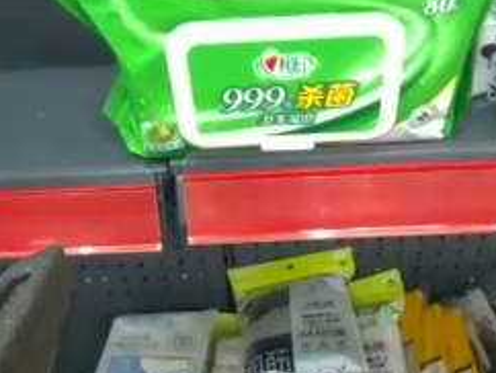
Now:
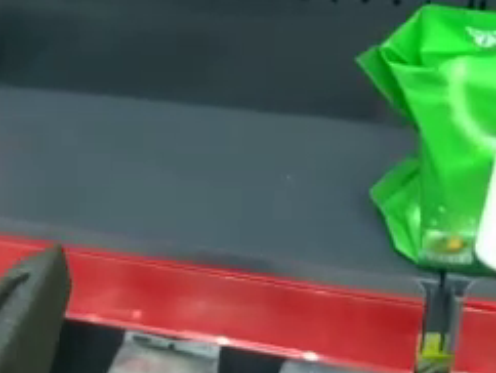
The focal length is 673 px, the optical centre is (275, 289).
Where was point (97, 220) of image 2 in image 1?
out of view
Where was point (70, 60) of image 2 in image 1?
out of view
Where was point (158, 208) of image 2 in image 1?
out of view
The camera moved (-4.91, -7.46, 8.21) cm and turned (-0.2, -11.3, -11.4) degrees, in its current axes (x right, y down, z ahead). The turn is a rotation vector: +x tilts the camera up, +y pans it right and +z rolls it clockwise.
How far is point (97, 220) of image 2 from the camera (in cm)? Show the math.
Match in image 1: out of view, so can't triangulate
Estimated depth ≈ 36.1 cm
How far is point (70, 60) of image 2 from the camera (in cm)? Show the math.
Match in image 1: out of view, so can't triangulate
Estimated depth ≈ 49.6 cm
